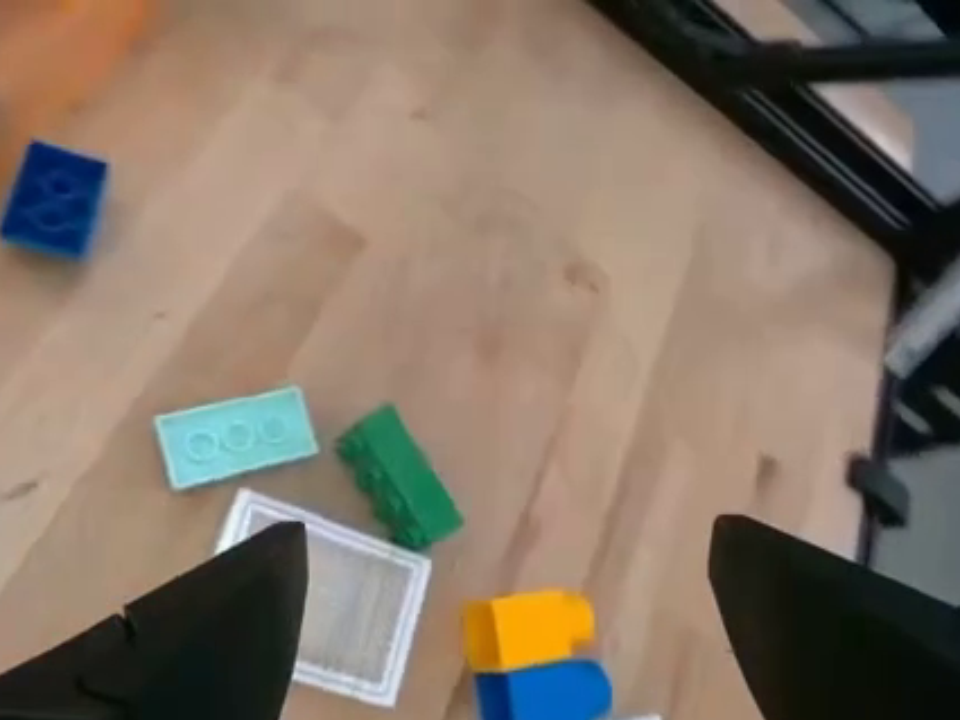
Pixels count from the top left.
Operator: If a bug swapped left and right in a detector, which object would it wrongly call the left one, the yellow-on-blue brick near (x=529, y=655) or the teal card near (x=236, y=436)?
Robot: the yellow-on-blue brick
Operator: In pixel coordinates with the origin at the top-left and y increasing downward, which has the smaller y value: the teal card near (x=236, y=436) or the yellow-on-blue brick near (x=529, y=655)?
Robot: the teal card
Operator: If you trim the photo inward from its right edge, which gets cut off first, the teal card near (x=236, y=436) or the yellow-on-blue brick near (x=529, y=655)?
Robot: the yellow-on-blue brick
